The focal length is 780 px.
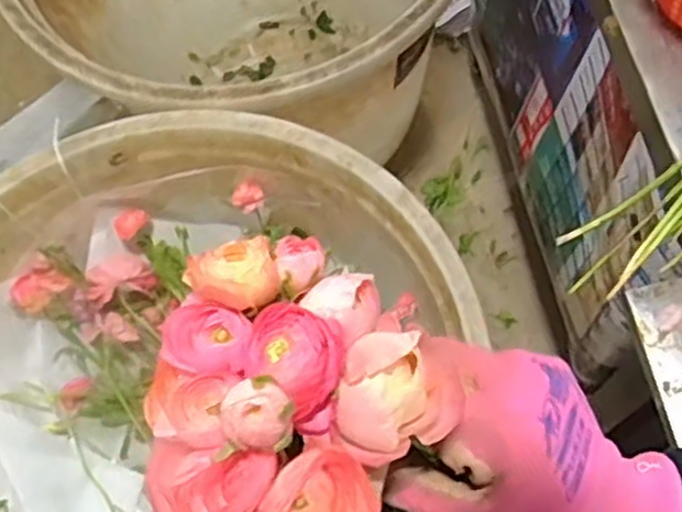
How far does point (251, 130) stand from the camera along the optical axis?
104.3 centimetres

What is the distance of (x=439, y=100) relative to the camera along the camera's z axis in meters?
1.691

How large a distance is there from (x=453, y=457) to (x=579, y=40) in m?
0.964

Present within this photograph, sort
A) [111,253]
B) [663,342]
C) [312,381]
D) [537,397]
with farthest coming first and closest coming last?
[111,253] → [663,342] → [537,397] → [312,381]

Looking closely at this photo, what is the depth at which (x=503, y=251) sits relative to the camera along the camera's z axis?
1.566 meters

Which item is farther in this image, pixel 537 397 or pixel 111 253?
pixel 111 253

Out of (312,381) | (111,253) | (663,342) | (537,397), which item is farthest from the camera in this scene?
(111,253)

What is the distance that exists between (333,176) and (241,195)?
0.422 feet

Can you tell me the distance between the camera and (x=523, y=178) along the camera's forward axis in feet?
4.569

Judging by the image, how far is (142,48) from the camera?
164.5 centimetres

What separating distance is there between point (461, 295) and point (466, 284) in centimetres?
1.5

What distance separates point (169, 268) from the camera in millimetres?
1168

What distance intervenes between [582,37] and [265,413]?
39.94 inches

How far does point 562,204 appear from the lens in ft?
3.956

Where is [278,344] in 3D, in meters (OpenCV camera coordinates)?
(-0.017, 0.026, 0.226)

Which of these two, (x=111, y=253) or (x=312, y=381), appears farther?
(x=111, y=253)

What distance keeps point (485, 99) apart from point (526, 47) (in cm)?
40.3

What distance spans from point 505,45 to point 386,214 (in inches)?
21.79

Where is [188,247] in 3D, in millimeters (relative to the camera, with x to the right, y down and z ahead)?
(-221, -9, 1173)

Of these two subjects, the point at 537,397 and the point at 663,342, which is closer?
the point at 537,397

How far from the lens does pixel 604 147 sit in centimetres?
102.3

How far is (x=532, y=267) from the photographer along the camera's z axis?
1.564 metres

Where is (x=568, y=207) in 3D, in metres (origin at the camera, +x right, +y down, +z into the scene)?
(0.356, -0.075, 1.189)
